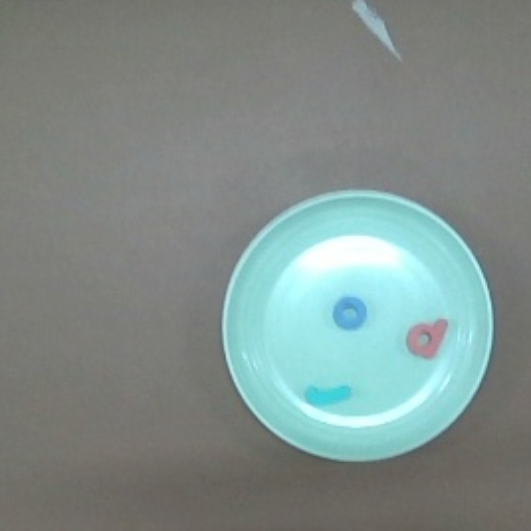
Query: What's the minimum gripper opening that fits around the green plate?
A) 14.1cm
B) 38.7cm
C) 27.6cm
D) 19.7cm
Result: D
Query: what is distance of the green plate to the camera
A) 263.4cm
B) 58.0cm
C) 123.6cm
Result: B
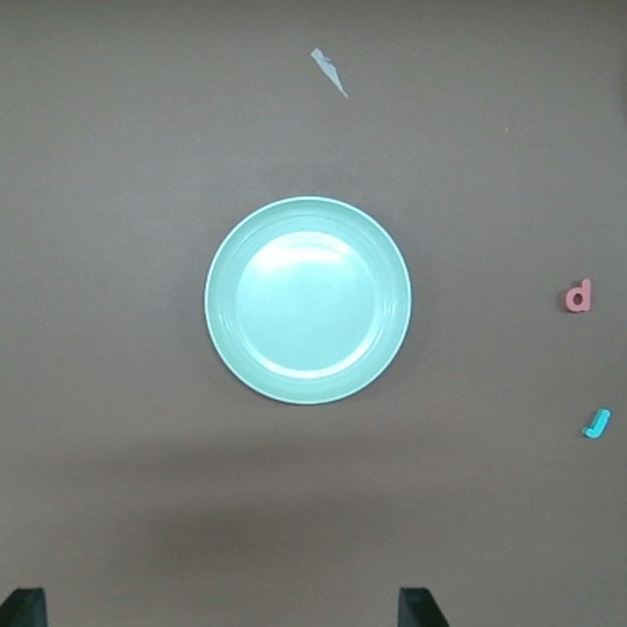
Query: what is distance of the green plate to the camera
A) 108.2cm
B) 199.1cm
C) 58.8cm
Result: C
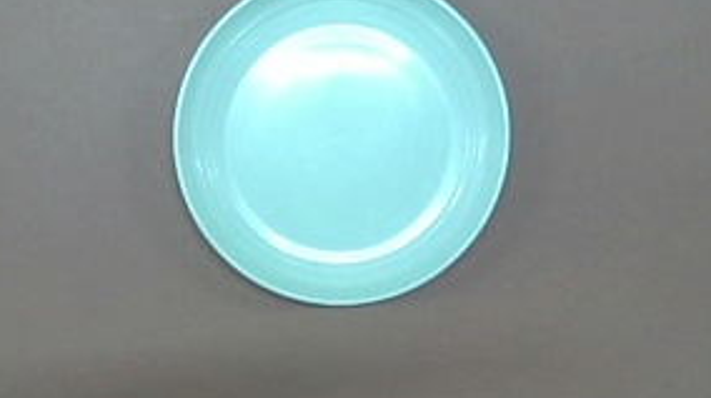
Query: what is distance of the green plate to the camera
A) 119.6cm
B) 58.8cm
Result: B
